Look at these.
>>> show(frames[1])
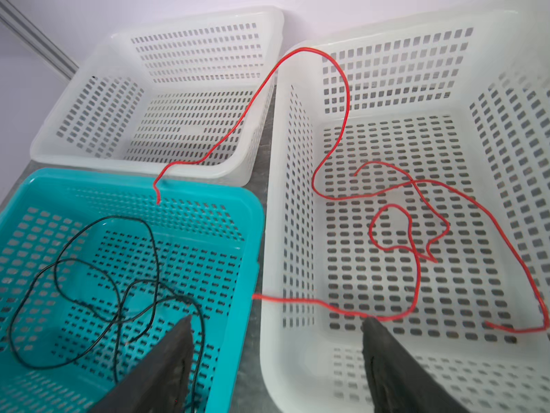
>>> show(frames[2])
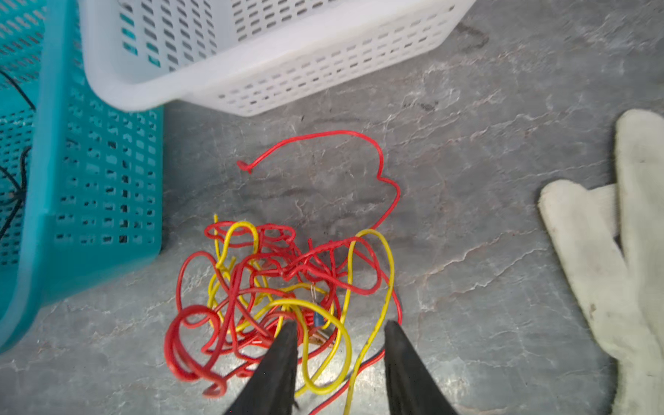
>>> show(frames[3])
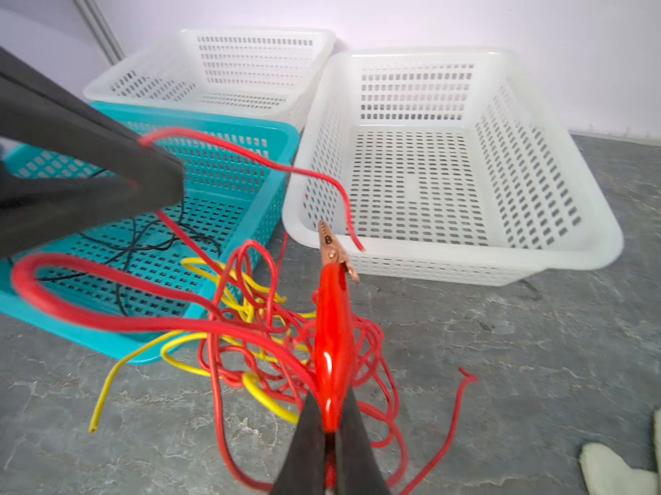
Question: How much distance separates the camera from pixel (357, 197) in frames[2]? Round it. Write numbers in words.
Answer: Eight inches.

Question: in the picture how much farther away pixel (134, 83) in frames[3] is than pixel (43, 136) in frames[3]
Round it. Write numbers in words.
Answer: Sixteen inches.

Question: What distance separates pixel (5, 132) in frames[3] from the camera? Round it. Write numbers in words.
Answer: Three inches.

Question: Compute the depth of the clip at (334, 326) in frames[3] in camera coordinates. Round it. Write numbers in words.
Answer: Three inches.

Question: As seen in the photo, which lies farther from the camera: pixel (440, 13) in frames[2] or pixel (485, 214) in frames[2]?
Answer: Pixel (485, 214) in frames[2].

